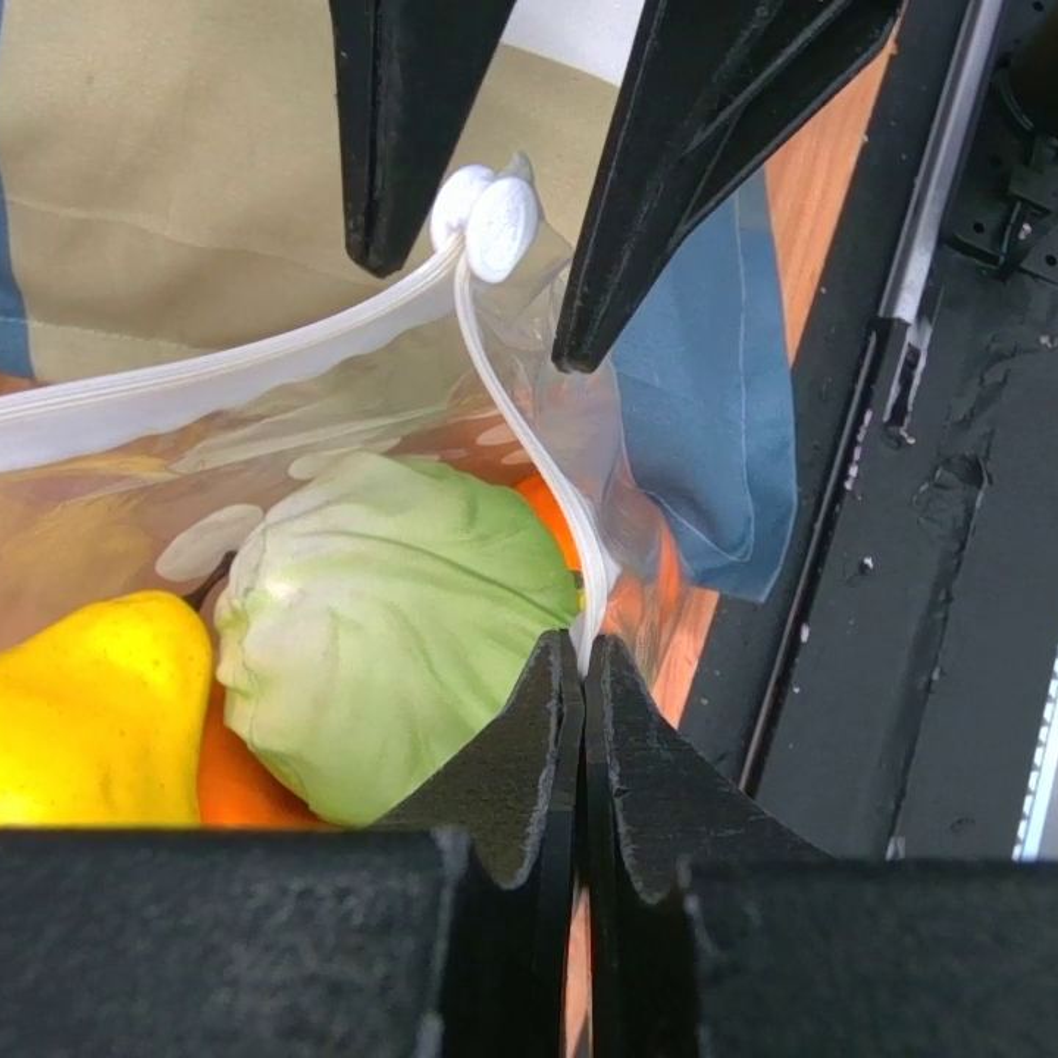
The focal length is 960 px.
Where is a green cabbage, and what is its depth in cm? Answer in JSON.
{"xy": [403, 585], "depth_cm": 20.6}
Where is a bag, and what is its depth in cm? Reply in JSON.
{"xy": [141, 445], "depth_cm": 18.8}
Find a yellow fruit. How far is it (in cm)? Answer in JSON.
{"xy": [43, 736], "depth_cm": 18.3}
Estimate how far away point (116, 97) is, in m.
0.272
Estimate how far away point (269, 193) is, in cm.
28.8
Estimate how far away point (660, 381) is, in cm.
33.1
